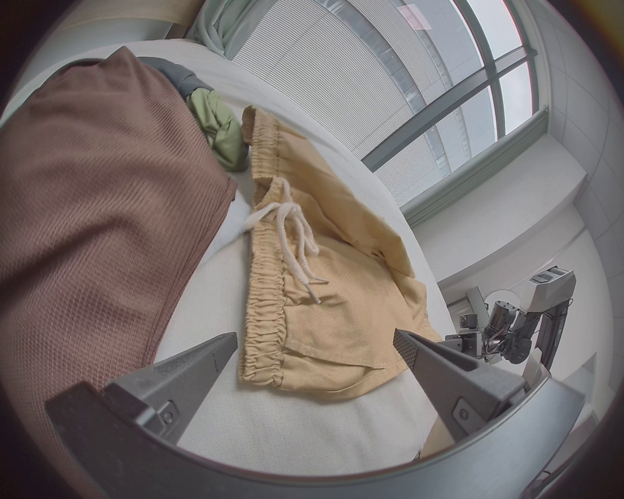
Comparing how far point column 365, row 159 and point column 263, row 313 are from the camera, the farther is point column 365, row 159.
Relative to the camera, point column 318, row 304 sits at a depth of fifteen centimetres.
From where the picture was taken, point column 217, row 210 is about twelve centimetres away.
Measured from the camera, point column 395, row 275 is thirty-two centimetres away.
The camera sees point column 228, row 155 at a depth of seventeen centimetres.
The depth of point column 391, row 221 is sixty-nine centimetres.
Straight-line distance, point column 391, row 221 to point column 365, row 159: ninety-six centimetres.
